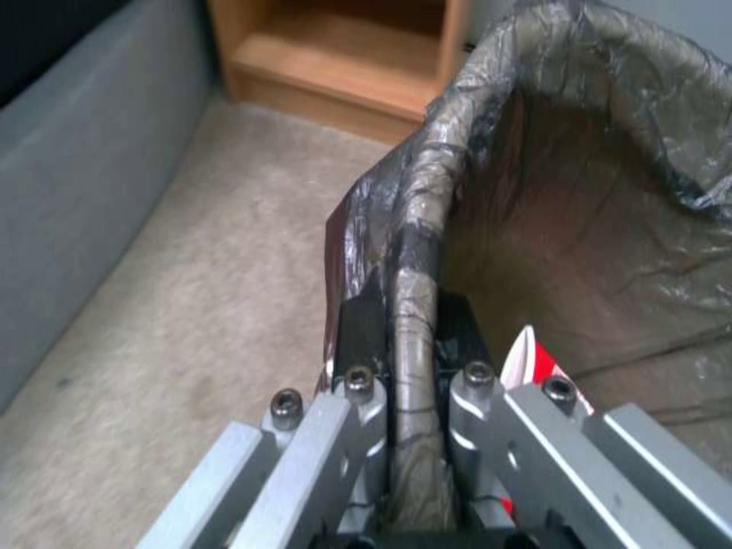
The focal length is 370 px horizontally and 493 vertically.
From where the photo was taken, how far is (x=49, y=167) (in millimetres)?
378

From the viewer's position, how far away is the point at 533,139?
6.48 inches

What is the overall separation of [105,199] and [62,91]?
104mm

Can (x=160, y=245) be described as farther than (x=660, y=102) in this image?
Yes

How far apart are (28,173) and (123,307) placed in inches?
6.27

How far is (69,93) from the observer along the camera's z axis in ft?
1.26

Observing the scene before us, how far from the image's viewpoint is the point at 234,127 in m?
0.64

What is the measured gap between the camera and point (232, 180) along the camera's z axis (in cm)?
58.6

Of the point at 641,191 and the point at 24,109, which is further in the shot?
the point at 24,109

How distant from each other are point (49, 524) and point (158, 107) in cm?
38.1

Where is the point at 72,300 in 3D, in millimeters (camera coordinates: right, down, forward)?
(-350, 22, 443)

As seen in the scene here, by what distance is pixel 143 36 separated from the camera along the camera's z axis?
0.46 metres

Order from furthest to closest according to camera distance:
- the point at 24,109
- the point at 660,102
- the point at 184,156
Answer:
1. the point at 184,156
2. the point at 24,109
3. the point at 660,102

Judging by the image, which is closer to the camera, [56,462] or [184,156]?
[56,462]

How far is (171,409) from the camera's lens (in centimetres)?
42.4

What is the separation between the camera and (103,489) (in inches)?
15.12

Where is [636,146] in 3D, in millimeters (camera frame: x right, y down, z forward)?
(119, -43, 166)

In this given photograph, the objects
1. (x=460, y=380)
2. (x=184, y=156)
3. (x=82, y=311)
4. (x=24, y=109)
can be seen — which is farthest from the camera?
(x=184, y=156)

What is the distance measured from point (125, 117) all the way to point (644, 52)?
20.23 inches

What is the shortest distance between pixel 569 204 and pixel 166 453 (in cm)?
41.9

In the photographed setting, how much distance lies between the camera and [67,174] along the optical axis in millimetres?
398

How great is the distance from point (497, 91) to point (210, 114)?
2.071 ft

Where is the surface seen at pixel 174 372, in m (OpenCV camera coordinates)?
(-0.228, 0.085, 0.443)
